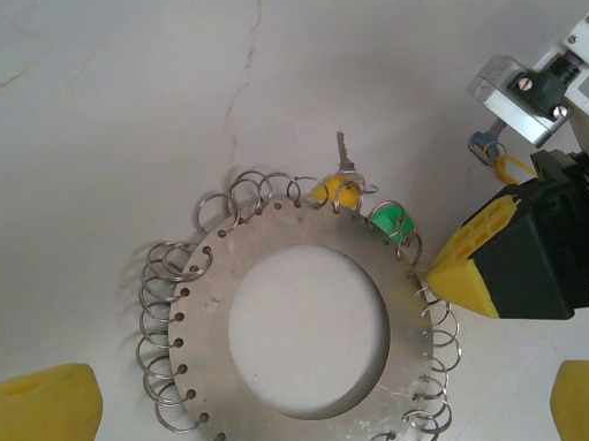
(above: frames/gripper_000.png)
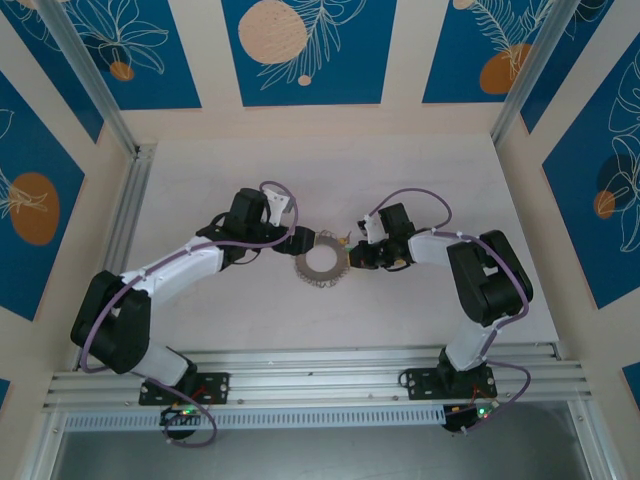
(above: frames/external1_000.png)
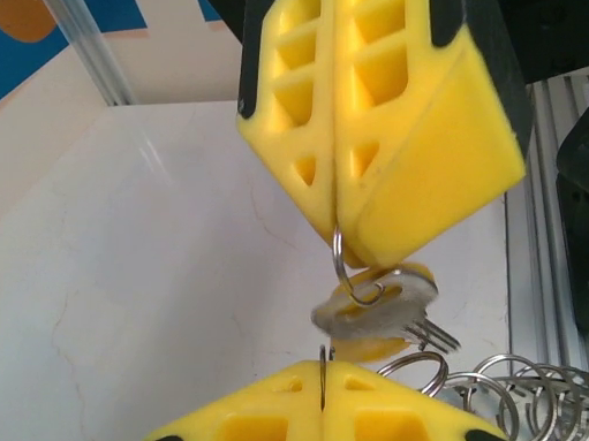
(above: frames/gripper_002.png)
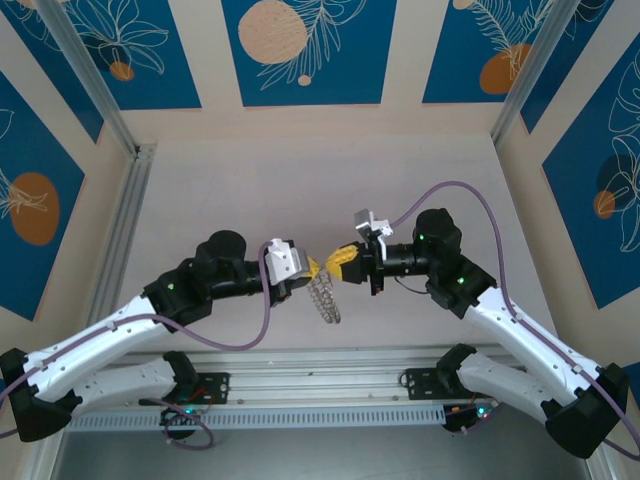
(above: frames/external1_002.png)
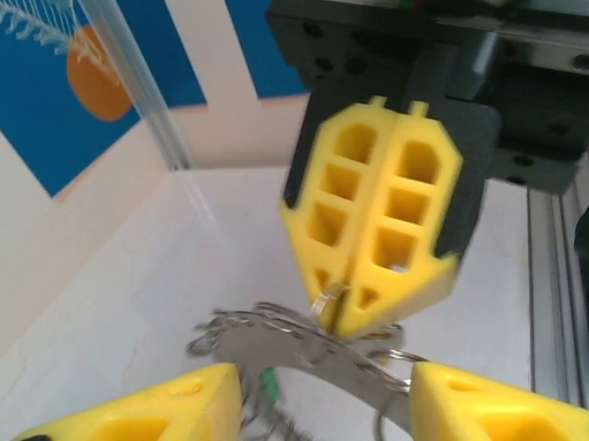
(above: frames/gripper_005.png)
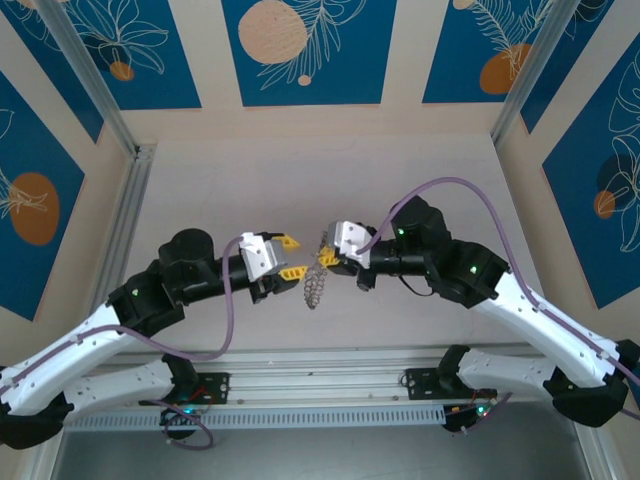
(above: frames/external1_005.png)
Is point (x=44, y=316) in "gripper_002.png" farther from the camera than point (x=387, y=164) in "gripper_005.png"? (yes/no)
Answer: yes
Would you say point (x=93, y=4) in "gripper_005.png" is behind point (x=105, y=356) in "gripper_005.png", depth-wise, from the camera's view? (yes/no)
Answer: yes
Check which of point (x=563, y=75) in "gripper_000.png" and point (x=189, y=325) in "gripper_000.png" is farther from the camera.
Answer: point (x=189, y=325) in "gripper_000.png"
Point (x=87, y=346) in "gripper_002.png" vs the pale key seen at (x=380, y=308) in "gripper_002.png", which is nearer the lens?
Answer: pale key seen at (x=380, y=308) in "gripper_002.png"
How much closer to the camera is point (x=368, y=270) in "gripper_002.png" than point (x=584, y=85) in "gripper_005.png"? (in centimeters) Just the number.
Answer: 3.4
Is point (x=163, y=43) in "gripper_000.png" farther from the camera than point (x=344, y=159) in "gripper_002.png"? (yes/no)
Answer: yes
